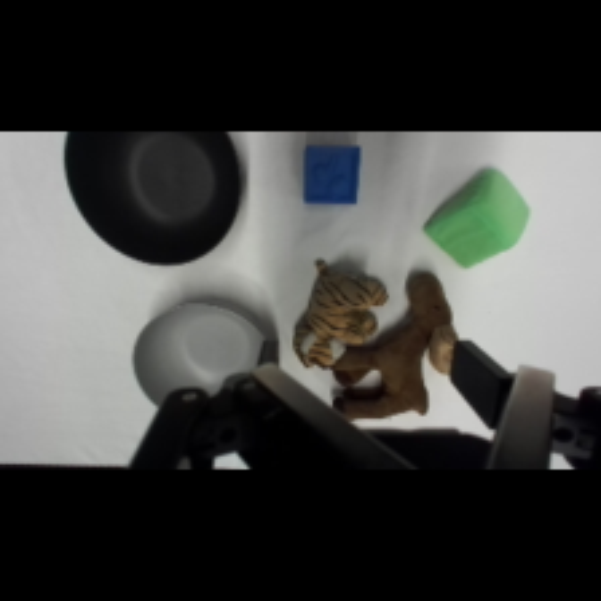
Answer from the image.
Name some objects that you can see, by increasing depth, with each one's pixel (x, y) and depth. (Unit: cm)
blue cube: [331, 173]; 33.4 cm
green block: [486, 218]; 35.5 cm
black bowl: [156, 197]; 38.9 cm
tiger plush toy: [336, 317]; 39.8 cm
brown stuffed animal: [398, 360]; 42.2 cm
gray bowl: [199, 344]; 45.9 cm

